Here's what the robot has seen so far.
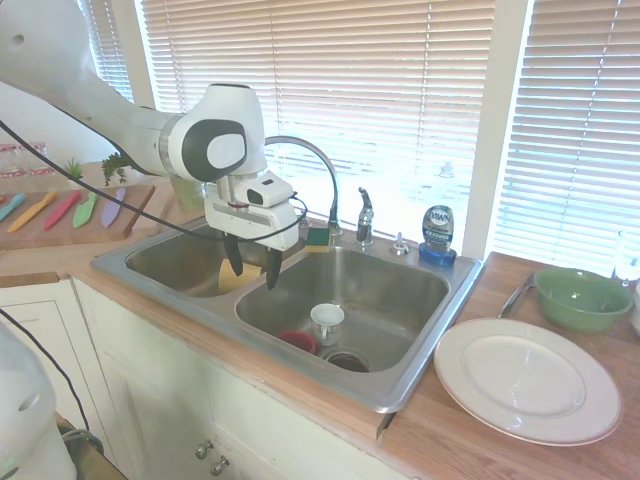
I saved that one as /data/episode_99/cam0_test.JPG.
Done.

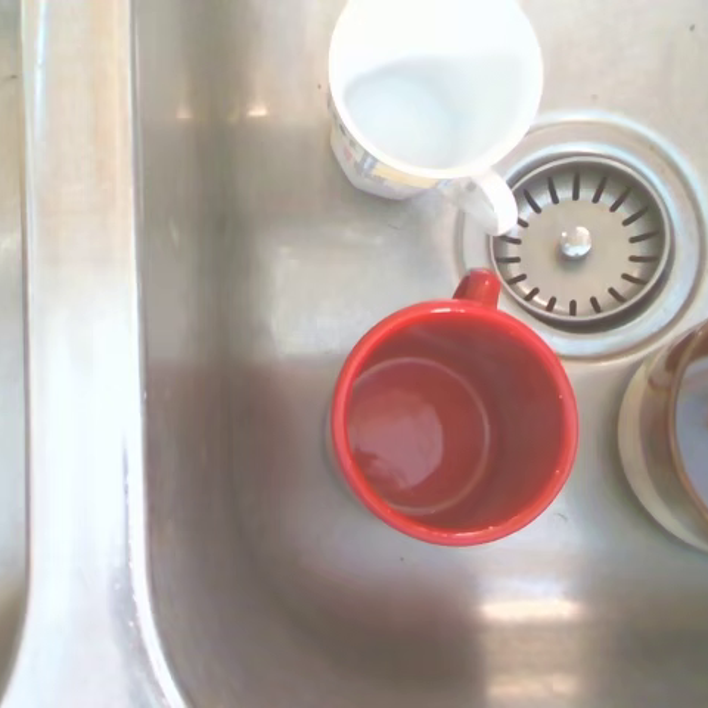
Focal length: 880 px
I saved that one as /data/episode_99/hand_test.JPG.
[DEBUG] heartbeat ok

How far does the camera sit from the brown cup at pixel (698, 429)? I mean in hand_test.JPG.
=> Roughly 0.421m from the viewpoint.
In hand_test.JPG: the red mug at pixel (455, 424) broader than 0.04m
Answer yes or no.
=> Yes.
